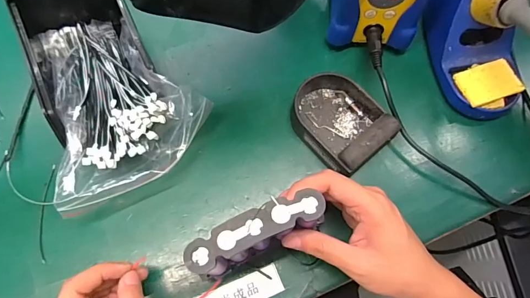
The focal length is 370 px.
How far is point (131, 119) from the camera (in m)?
0.338
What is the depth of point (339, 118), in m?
0.362
